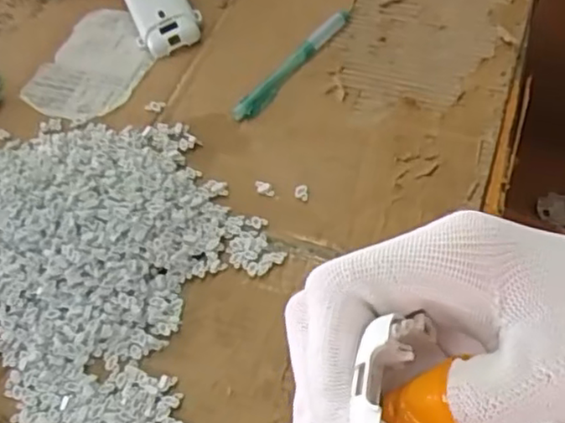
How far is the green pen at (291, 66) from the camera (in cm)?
48.5
